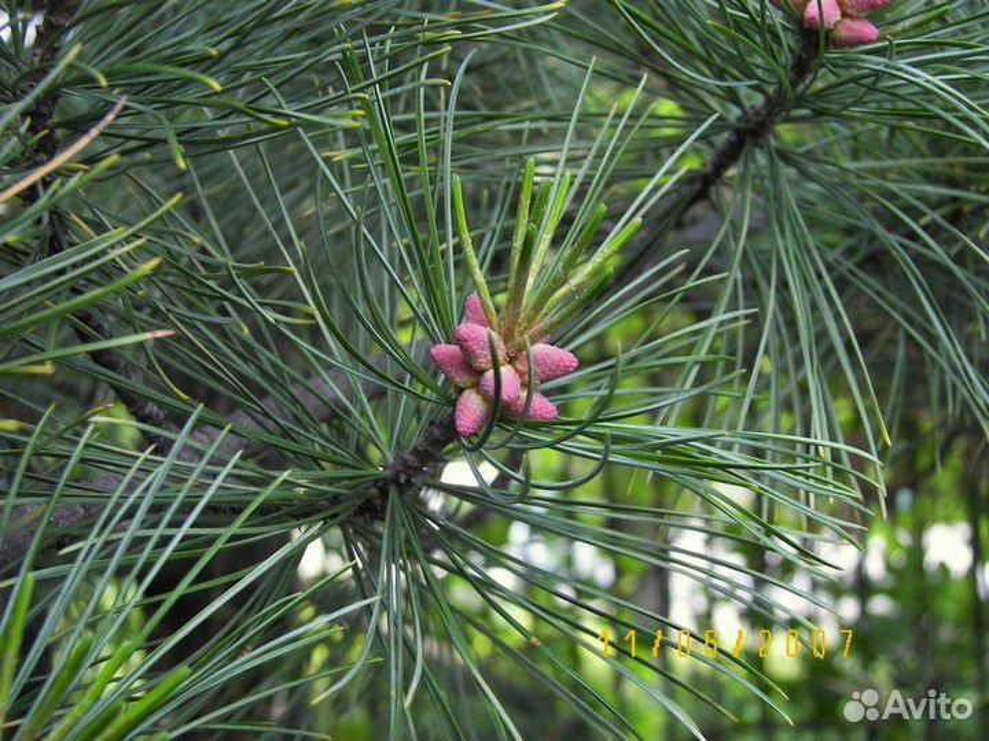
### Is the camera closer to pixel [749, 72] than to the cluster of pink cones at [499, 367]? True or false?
False.

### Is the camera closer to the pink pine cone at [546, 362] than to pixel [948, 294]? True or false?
True.

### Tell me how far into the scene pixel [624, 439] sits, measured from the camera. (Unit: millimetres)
About 324 millimetres.

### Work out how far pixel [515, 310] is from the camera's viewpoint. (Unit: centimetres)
About 31.2 centimetres.

